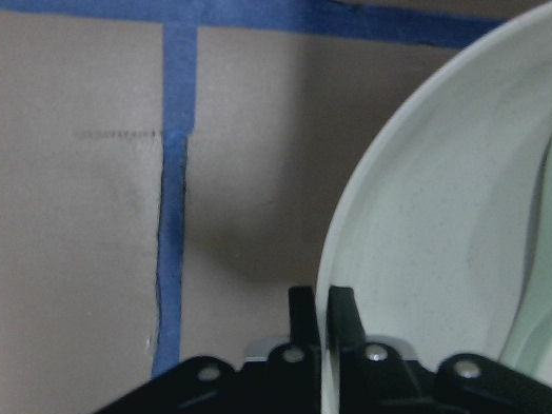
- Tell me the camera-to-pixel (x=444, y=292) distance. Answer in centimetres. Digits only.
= 17.4
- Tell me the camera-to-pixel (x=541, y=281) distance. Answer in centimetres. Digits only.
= 16.9
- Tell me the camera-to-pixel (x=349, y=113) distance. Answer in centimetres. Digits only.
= 15.6
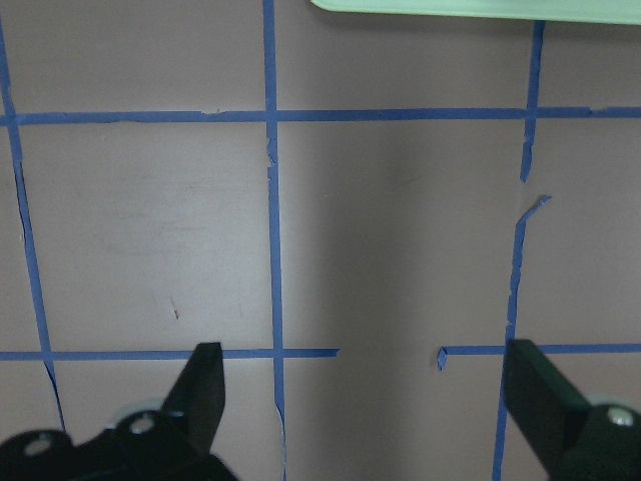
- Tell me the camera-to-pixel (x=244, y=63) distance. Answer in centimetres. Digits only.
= 42.1
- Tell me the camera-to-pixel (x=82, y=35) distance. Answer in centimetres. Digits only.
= 41.4
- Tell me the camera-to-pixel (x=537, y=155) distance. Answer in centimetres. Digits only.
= 44.3
